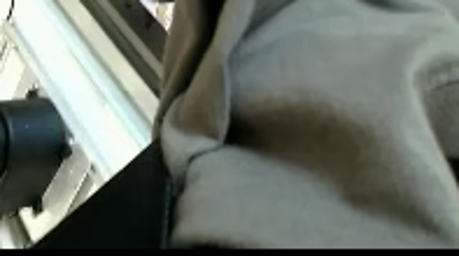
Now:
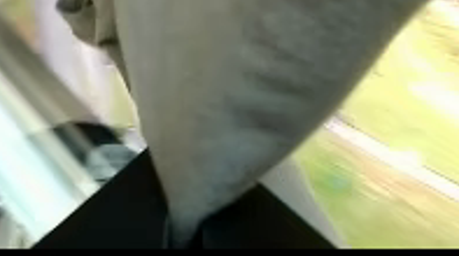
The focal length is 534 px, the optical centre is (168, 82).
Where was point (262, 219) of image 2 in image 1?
on the gripper
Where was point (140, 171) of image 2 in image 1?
on the gripper
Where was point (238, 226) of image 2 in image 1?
on the gripper
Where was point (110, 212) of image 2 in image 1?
on the gripper
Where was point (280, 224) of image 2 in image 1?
on the gripper
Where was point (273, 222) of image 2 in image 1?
on the gripper
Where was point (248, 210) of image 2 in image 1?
on the gripper
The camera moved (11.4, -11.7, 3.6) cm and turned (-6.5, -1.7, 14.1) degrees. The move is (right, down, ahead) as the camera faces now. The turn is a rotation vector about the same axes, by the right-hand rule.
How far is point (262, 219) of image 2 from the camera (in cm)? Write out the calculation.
In image 1: it moves with the camera, so can't triangulate
Estimated depth ≈ 10.8 cm
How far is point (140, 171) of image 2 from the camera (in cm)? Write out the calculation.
In image 1: it moves with the camera, so can't triangulate
Estimated depth ≈ 13.2 cm
